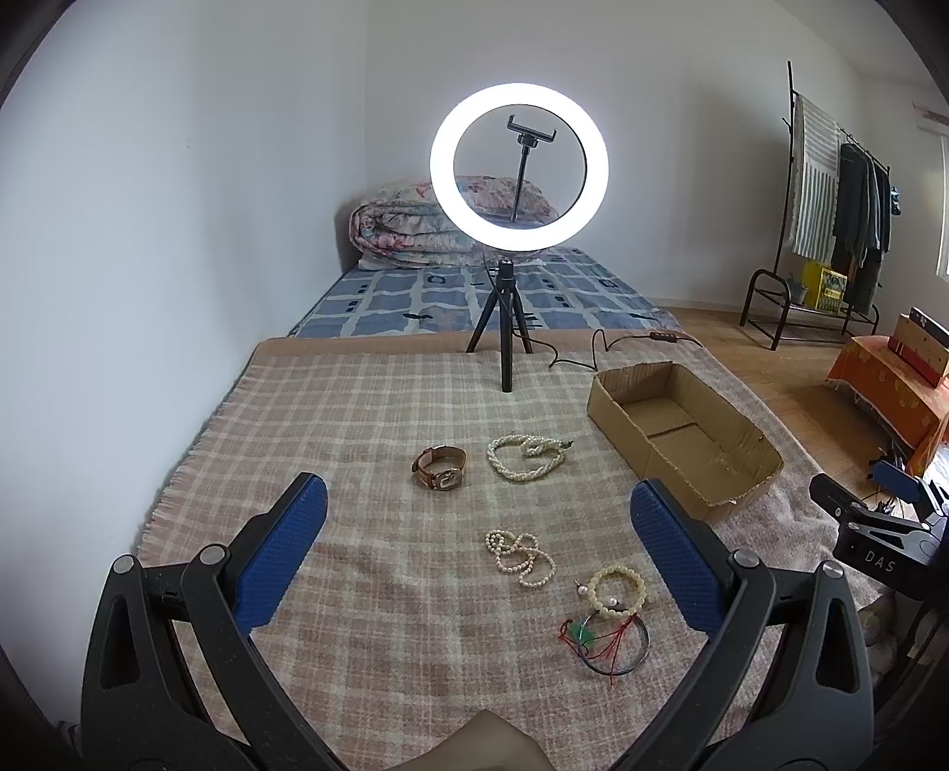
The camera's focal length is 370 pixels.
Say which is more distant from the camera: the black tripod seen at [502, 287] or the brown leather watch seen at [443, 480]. the black tripod
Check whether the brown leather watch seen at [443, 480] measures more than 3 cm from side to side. yes
